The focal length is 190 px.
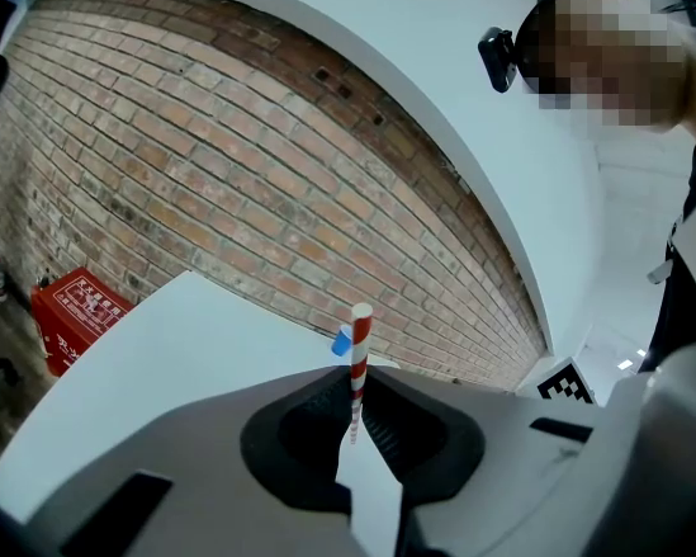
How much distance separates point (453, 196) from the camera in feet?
1.949

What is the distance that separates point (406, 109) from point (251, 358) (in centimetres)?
72.4

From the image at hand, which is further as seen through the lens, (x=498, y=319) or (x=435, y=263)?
(x=498, y=319)

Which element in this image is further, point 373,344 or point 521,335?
point 521,335

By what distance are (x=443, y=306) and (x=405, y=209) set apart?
0.455 metres

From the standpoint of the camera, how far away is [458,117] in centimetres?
35.3

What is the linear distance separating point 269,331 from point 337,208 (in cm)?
38.0

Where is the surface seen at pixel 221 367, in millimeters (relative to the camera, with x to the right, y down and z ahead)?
(-228, 160, 295)

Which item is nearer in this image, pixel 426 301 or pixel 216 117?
pixel 216 117

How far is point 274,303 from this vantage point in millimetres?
557

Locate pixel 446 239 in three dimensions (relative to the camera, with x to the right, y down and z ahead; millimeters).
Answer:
(366, -145, 651)

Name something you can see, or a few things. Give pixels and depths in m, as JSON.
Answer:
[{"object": "blue cup", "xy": [340, 344], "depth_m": 0.559}]

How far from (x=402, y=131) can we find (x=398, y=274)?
0.461 metres

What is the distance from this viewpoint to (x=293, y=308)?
580mm

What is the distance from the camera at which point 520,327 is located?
1152 millimetres

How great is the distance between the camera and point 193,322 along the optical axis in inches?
13.01

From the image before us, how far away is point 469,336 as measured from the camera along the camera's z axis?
0.926 meters

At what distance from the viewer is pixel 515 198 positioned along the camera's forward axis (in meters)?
0.494
